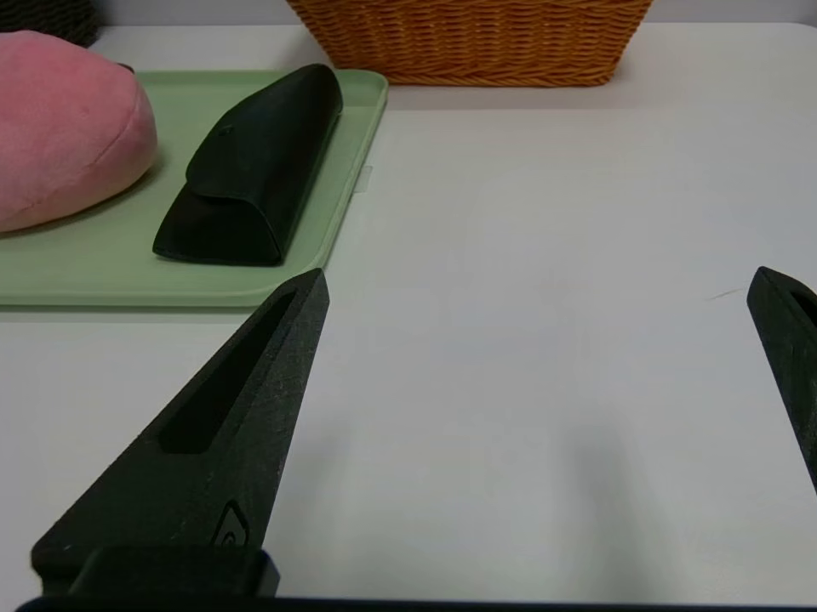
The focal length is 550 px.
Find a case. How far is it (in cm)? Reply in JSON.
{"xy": [254, 169], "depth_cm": 28.2}
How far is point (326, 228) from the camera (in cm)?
30.2
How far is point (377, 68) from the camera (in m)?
0.436
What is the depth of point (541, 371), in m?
0.230
